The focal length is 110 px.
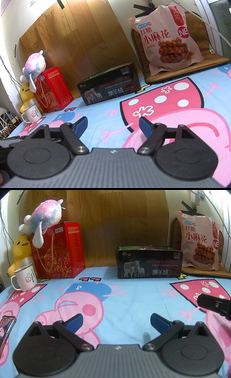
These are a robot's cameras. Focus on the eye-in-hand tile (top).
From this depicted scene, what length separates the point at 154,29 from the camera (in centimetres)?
30.1

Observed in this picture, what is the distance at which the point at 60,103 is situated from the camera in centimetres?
45.4

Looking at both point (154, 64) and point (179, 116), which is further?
point (154, 64)

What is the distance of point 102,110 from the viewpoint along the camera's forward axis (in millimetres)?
290

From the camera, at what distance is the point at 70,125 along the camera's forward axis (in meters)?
0.093

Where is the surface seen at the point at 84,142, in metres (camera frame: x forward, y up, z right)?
(0.195, -0.099, -0.056)

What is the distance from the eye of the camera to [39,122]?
0.418 metres

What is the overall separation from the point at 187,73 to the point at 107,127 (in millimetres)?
270

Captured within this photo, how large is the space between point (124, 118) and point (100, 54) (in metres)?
0.323

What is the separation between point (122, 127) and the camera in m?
0.194

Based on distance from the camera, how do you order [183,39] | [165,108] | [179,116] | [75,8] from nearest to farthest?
[179,116] → [165,108] → [183,39] → [75,8]

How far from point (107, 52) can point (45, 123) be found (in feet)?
1.310

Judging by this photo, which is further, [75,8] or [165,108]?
[75,8]

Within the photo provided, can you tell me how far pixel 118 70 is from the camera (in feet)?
0.998

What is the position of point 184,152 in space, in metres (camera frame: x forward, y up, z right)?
(0.046, -0.035, 0.042)

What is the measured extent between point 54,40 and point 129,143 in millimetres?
561

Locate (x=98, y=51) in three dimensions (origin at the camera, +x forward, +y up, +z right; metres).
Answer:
(0.439, 0.177, -0.063)

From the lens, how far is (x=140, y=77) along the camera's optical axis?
437 millimetres

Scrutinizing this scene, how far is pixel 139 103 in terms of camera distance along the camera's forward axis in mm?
246

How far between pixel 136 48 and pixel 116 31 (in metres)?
0.108

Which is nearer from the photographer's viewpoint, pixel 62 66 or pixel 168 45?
pixel 168 45

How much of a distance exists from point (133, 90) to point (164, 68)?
0.144 m

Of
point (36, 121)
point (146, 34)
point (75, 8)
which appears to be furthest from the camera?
point (36, 121)
